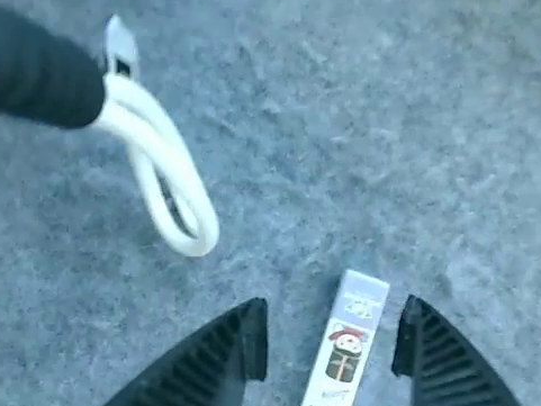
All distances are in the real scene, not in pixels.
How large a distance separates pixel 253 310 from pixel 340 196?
7.7cm

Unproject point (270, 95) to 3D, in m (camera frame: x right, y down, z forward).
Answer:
(0.000, -0.041, 0.195)

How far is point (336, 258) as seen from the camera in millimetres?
187

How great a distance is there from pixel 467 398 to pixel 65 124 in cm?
9.0

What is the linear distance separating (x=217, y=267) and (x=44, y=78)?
0.112m

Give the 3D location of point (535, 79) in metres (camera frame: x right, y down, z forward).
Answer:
(0.102, -0.048, 0.191)

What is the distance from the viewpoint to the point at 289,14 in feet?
0.650

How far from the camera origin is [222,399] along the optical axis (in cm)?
9.8

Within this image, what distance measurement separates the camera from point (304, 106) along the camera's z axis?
19.4 cm

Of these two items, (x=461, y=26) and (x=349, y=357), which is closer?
(x=349, y=357)

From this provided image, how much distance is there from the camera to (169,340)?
0.615 feet

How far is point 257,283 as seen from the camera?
0.187 metres

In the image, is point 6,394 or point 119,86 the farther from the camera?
point 6,394

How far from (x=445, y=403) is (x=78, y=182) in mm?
155

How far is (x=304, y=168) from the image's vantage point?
191 millimetres

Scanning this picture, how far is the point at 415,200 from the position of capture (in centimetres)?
18.7

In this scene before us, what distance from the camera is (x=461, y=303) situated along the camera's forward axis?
0.598ft

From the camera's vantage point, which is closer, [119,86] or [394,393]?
[119,86]

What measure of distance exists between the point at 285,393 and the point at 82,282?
0.084 metres

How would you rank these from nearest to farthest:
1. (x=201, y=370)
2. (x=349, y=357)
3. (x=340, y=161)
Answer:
(x=201, y=370) < (x=349, y=357) < (x=340, y=161)

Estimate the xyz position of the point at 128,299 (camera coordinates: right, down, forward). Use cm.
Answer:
(-5.2, 3.6, 19.0)

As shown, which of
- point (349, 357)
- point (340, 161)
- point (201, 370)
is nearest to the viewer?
point (201, 370)

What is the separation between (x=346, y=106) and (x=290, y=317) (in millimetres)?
82
